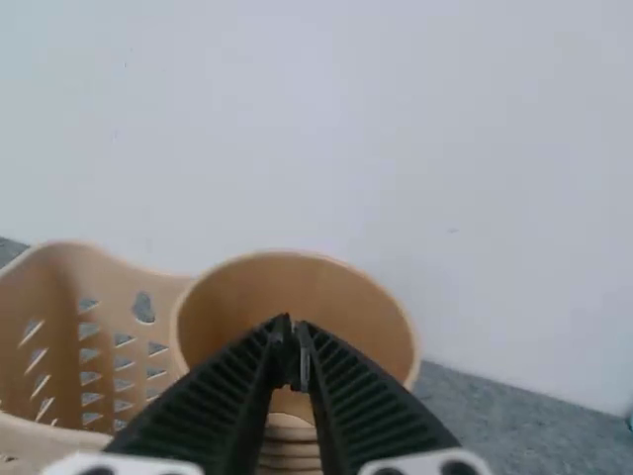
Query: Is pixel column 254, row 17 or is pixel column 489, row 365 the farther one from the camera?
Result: pixel column 489, row 365
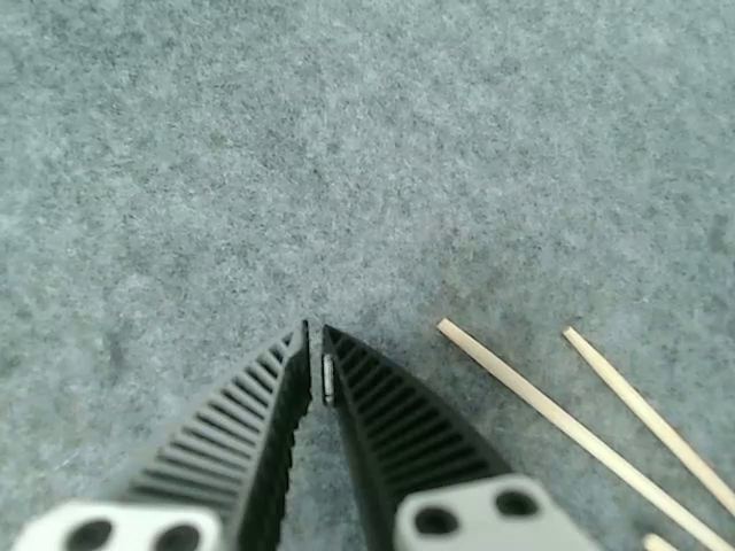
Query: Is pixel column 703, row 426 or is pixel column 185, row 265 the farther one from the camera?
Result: pixel column 703, row 426
